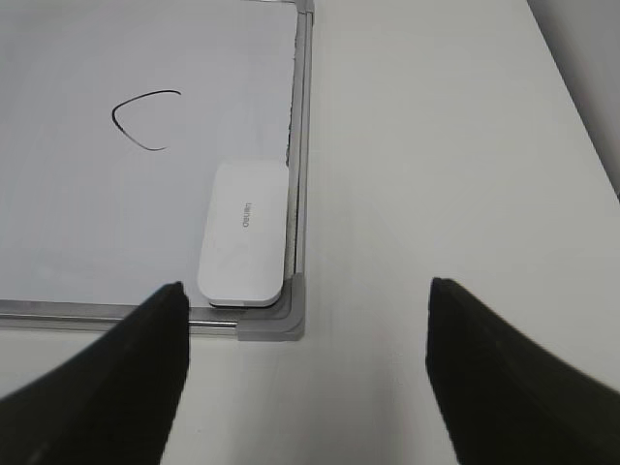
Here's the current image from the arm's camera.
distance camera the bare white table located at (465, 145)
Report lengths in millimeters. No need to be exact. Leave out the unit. 466
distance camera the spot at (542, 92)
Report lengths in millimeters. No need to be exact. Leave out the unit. 516
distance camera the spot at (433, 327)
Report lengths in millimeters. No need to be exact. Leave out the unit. 117
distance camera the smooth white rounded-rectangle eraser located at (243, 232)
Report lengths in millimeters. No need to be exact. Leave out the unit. 360
